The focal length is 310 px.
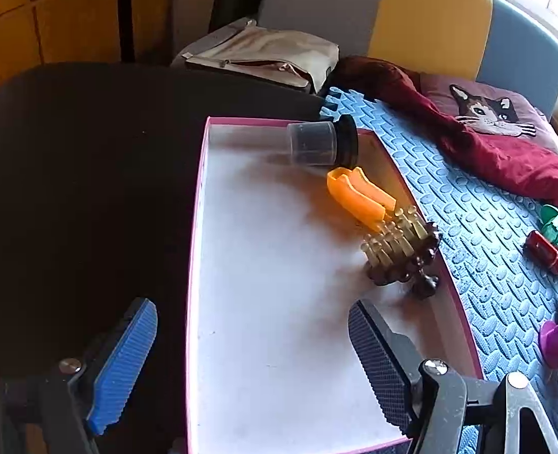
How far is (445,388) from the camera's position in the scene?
0.213 ft

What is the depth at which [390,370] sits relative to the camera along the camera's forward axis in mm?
80

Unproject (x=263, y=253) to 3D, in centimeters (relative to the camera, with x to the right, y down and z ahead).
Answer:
(-1.2, 2.0, 24.0)

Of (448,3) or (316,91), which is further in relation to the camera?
(448,3)

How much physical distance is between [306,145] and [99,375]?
10.34 inches

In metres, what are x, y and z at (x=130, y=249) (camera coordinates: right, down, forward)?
(-0.127, 0.020, 0.246)

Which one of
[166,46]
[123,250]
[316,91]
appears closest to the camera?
[123,250]

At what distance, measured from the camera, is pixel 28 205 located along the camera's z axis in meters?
0.259

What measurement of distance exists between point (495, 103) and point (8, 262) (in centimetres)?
108.8

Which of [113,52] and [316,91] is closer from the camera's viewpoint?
[316,91]

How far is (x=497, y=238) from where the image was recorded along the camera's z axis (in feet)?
1.012

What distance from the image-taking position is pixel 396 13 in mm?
763

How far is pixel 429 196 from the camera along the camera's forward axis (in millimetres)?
330

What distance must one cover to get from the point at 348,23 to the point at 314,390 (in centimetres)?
100.7

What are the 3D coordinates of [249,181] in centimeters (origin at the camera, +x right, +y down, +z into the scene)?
(-2.7, -4.3, 29.0)

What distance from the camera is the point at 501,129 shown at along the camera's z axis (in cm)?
62.8

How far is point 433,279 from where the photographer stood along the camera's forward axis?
0.726ft

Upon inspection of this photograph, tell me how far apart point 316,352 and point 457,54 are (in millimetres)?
1028

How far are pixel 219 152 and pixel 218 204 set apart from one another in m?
0.075

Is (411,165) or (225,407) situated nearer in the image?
(225,407)

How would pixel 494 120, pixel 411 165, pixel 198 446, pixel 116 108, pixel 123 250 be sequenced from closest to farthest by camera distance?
pixel 198 446
pixel 123 250
pixel 411 165
pixel 116 108
pixel 494 120

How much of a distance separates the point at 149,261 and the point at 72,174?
16.6 centimetres

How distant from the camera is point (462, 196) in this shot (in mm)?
345
